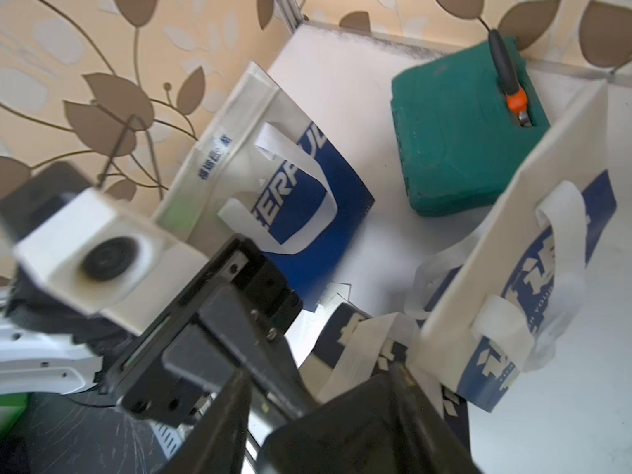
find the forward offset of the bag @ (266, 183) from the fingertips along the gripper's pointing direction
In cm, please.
Approx. 21.0 cm.
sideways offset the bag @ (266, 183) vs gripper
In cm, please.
Around 5.0 cm to the left.
